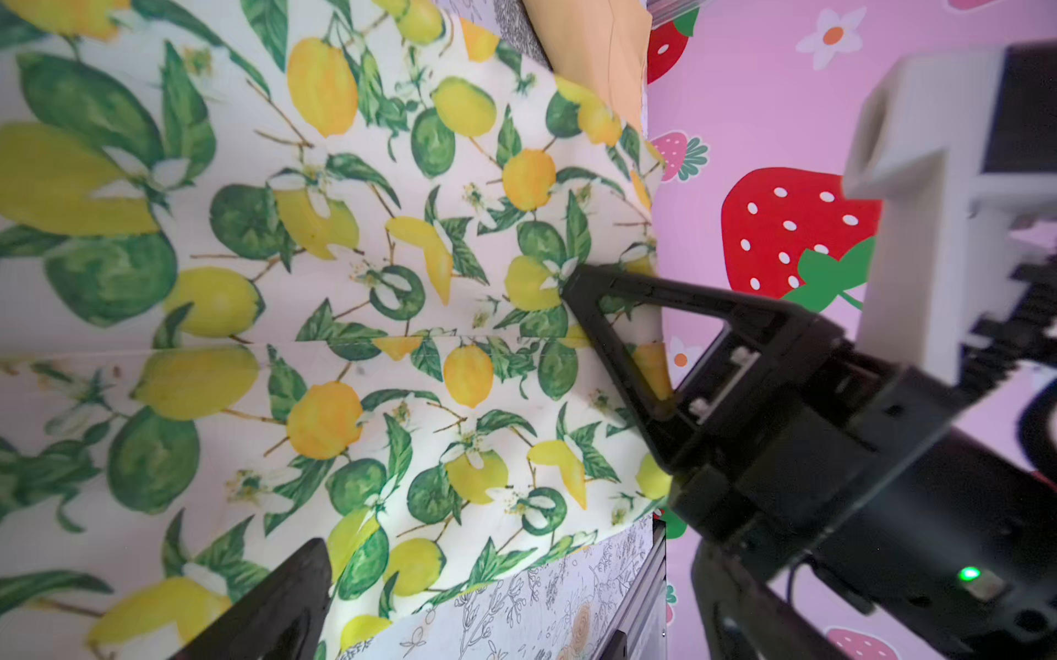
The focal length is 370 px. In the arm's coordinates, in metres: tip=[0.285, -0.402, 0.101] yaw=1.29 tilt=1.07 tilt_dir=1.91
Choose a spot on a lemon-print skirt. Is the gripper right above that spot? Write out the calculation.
Lemon-print skirt: at (310, 196)
Spot straight below the gripper: (369, 502)
Gap right in the picture ≈ -0.022 m
Gap up in the picture ≈ 0.096 m
Picture right, in the arm's axes = (cos(yaw), sin(yaw)) = (cos(1.29), sin(1.29)) = (0.277, 0.961)
Picture up, in the arm's axes = (-sin(yaw), cos(yaw)) = (-0.961, 0.277)
Move = gap right × picture right + gap up × picture up = -0.022 × (0.277, 0.961) + 0.096 × (-0.961, 0.277) = (-0.098, 0.005) m
Target = tip + move = (0.285, -0.402) + (-0.098, 0.005) = (0.187, -0.397) m
Distance to move = √((-0.098)² + 0.005²) = 0.098 m
Lined up (within 0.02 m)? 0.098 ≥ 0.02, so no
